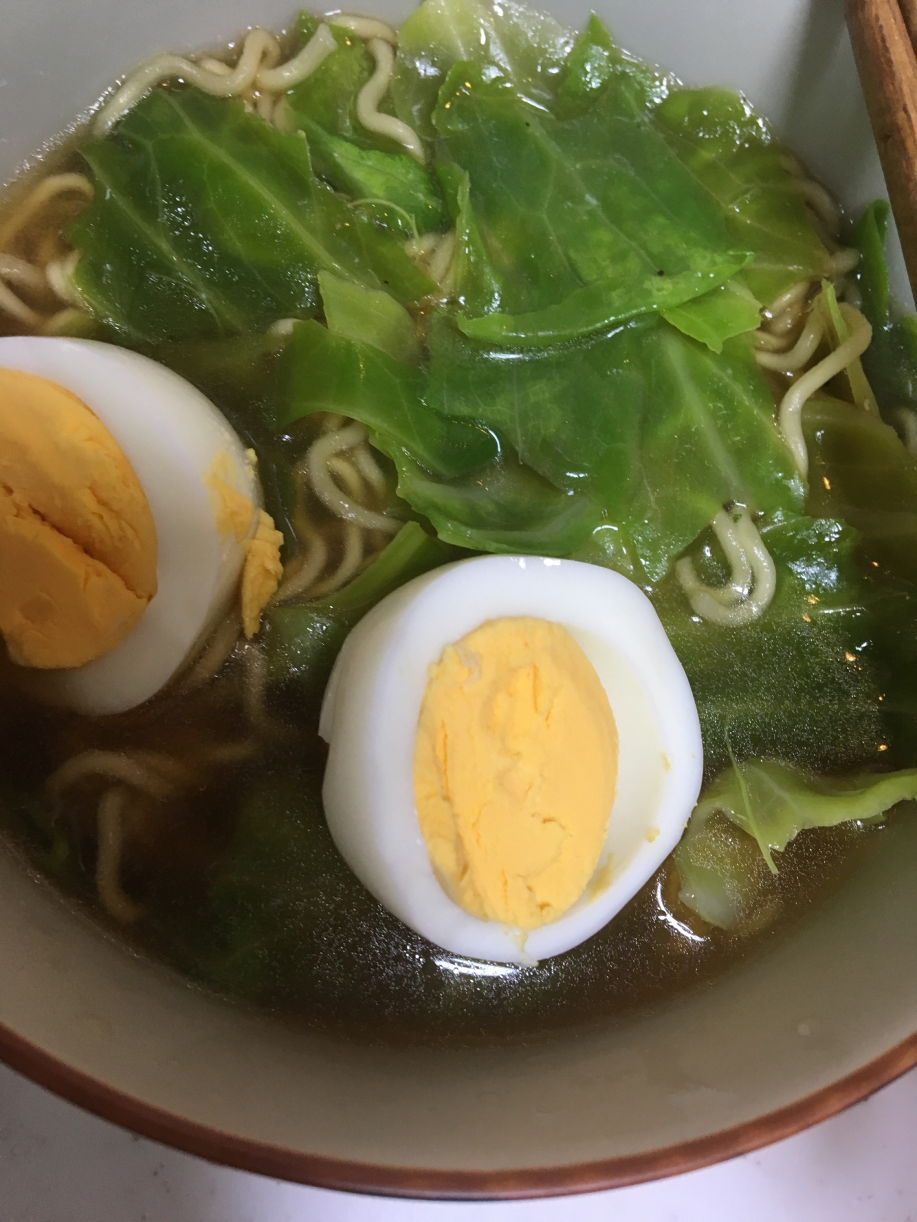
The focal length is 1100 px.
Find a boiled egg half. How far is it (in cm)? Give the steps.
Position in the image: (507, 754)
Endpoints: (474, 955), (544, 559)
Size in pixels = sqrt((544 - 474)^2 + (955 - 559)^2) = 402 px
True size ≈ 4.8 cm
Depth = focal length * true size / size in pixels = 1100 * 4.8 / 402 = 13.1 cm
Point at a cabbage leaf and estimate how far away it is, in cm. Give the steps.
Position in the image: (552, 436)
Endpoints: (281, 399), (791, 462)
Size in pixels = sqrt((791 - 281)^2 + (462 - 399)^2) = 514 px
True size ≈ 7.3 cm
Depth = focal length * true size / size in pixels = 1100 * 7.3 / 514 = 15.6 cm
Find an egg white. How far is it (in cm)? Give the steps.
Position in the image: (392, 717)
Endpoints: (334, 838), (671, 647)
Size in pixels = sqrt((671 - 334)^2 + (838 - 647)^2) = 387 px
True size ≈ 4.8 cm
Depth = focal length * true size / size in pixels = 1100 * 4.8 / 387 = 13.6 cm
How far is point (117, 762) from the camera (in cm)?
14.7
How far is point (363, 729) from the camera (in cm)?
13.0
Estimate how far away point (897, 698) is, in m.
0.158
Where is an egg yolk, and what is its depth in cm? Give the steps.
Position in the image: (513, 771)
Endpoints: (513, 925), (516, 619)
Size in pixels = sqrt((516 - 513)^2 + (925 - 619)^2) = 306 px
True size ≈ 3.6 cm
Depth = focal length * true size / size in pixels = 1100 * 3.6 / 306 = 12.9 cm
